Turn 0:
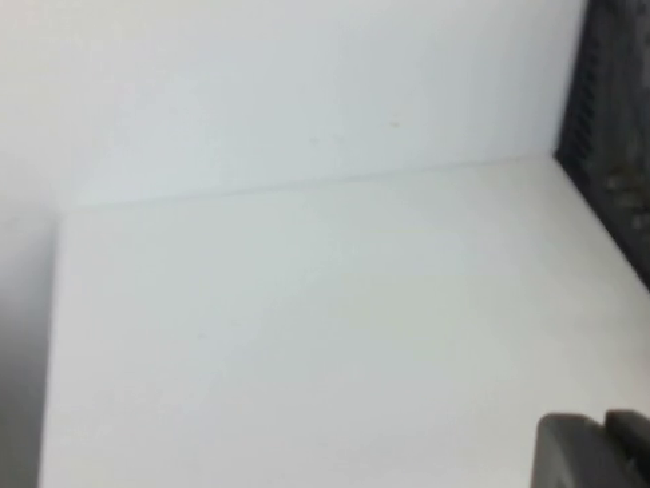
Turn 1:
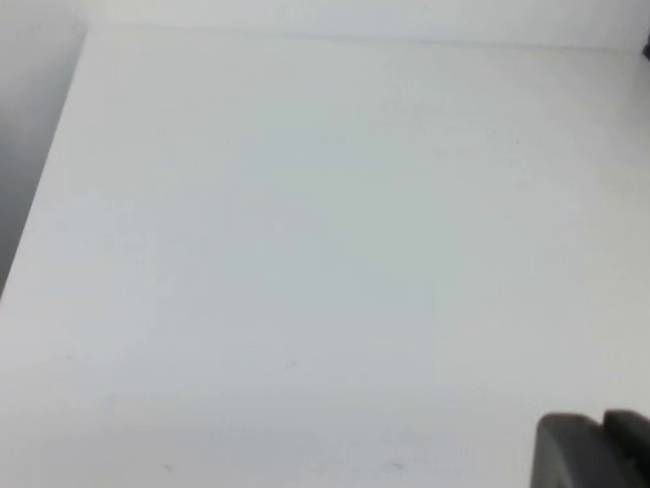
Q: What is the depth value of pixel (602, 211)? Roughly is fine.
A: 44 cm
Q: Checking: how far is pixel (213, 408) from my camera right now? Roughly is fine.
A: 31 cm
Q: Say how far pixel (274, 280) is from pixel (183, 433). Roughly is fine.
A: 10 cm
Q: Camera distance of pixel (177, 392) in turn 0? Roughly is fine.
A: 50 cm
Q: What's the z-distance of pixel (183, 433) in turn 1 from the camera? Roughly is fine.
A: 30 cm
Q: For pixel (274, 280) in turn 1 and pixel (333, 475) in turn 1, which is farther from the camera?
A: Pixel (274, 280) in turn 1
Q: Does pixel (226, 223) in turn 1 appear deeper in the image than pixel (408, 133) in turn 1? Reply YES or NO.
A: NO
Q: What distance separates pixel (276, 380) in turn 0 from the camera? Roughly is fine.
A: 50 cm
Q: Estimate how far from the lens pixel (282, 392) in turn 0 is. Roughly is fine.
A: 50 cm
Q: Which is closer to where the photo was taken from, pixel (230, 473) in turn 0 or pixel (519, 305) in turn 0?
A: Pixel (230, 473) in turn 0
